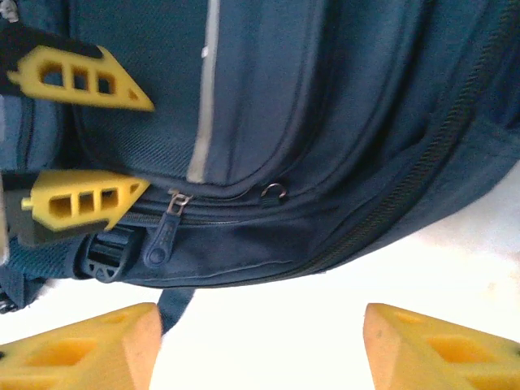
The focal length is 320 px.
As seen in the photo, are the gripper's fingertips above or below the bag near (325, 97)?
below

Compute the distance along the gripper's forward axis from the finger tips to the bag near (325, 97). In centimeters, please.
6.1

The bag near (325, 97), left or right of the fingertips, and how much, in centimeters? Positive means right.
2.5

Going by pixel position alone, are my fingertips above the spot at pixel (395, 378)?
yes

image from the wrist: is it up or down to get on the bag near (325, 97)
up

